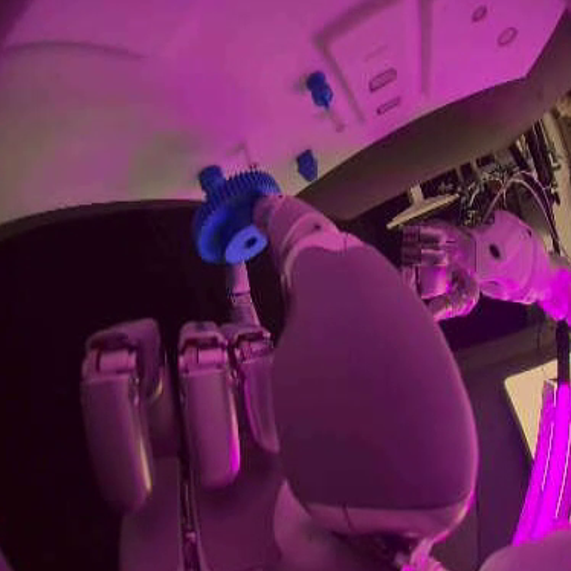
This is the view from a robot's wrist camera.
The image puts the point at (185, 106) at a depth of ten centimetres.
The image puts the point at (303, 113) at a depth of fifteen centimetres.
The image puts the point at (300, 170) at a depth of twenty-one centimetres.
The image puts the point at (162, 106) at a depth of nine centimetres.
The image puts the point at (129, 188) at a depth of thirteen centimetres.
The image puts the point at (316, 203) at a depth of thirty-nine centimetres.
